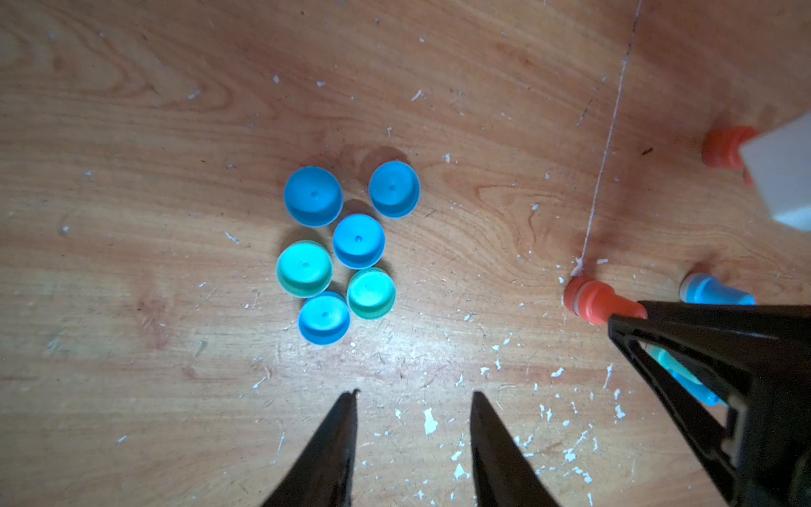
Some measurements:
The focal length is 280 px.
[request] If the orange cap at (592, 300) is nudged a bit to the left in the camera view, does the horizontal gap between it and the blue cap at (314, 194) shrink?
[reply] yes
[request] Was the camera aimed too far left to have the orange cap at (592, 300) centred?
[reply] yes
